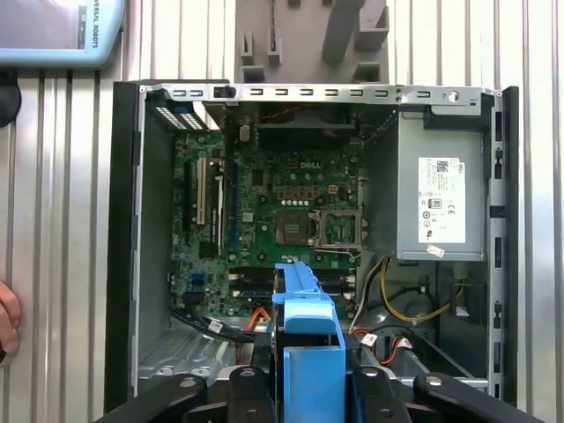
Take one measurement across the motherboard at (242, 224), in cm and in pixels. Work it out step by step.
Actual size ≈ 24.5 cm
Edge pixels: (174, 222), (363, 230)
Size in the image = √((363 − 174)² + (230 − 222)²) = 189 px
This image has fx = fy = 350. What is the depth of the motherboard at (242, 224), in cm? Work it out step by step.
Depth = focal length × actual size ÷ size in the image = 350 × 24.5 ÷ 189 = 45.4 cm
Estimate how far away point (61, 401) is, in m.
0.479
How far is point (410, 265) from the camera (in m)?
0.463
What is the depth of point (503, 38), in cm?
48.2
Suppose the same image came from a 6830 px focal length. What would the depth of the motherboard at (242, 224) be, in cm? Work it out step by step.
Depth = focal length × actual size ÷ size in the image = 6830 × 24.5 ÷ 189 = 885.4 cm
